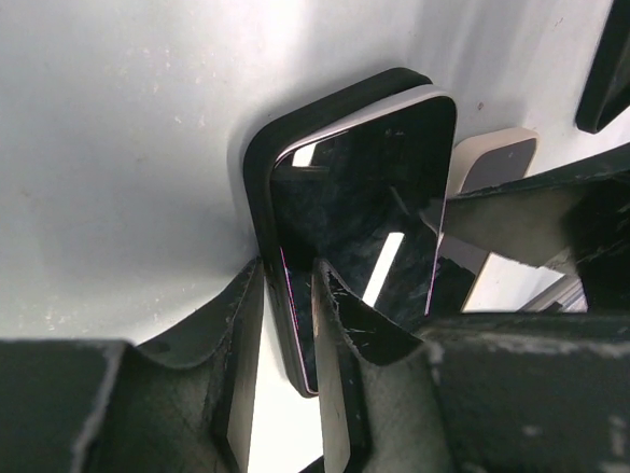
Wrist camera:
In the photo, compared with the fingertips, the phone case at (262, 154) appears higher.
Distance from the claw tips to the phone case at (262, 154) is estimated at 0.047 m.
